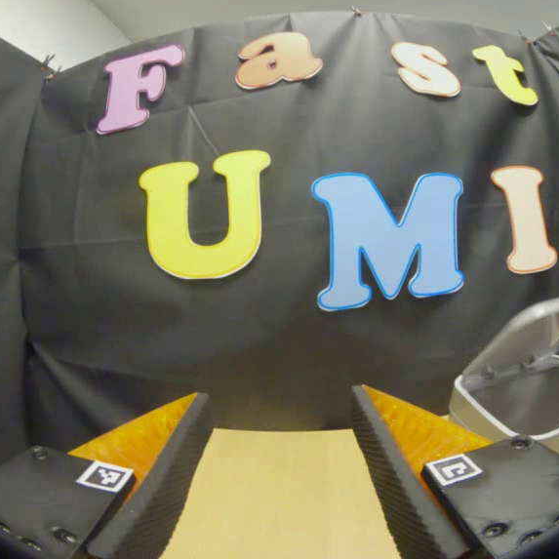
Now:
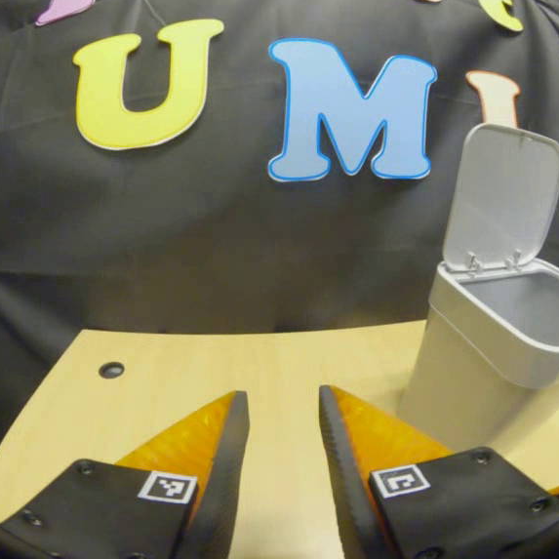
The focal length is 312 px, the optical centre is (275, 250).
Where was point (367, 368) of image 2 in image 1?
hidden
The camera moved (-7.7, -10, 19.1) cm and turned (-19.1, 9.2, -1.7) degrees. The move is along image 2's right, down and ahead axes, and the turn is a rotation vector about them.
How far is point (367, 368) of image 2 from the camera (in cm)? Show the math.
In image 1: hidden, so can't triangulate
Depth ~ 58.1 cm
